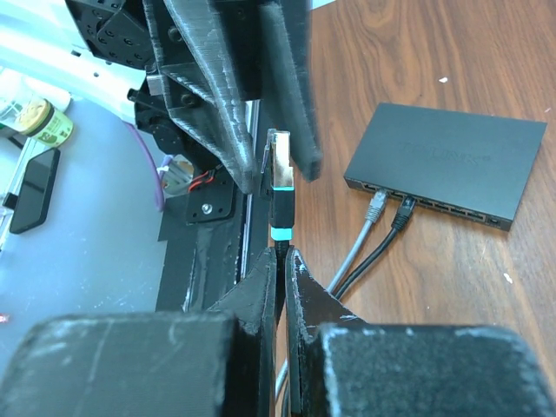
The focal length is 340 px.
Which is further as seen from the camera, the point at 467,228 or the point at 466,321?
the point at 467,228

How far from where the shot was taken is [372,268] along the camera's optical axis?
1.093 feet

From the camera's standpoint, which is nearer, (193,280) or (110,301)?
(193,280)

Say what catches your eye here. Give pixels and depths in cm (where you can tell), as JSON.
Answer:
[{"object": "switch", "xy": [447, 161], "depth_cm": 32.0}, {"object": "grey cable", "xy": [373, 208]}, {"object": "plug", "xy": [279, 169], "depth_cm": 13.0}, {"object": "black cable", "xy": [401, 213]}]

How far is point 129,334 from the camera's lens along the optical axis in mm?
33

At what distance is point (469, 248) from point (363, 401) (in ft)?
1.039

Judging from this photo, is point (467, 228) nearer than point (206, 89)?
No

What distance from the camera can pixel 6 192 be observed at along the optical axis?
683mm

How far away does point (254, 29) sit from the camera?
0.163 metres

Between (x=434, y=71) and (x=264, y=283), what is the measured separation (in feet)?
1.292

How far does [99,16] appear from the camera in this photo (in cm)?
24.1

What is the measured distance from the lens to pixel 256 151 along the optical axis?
1.549 ft

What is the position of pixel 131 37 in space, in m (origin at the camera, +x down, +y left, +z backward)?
(-0.130, 0.113, -0.249)

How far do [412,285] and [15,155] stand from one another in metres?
0.937

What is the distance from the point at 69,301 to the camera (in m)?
0.485

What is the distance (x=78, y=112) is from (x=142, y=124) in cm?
46.6

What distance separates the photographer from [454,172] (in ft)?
1.026

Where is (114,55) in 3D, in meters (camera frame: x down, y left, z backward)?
(-0.128, 0.137, -0.272)
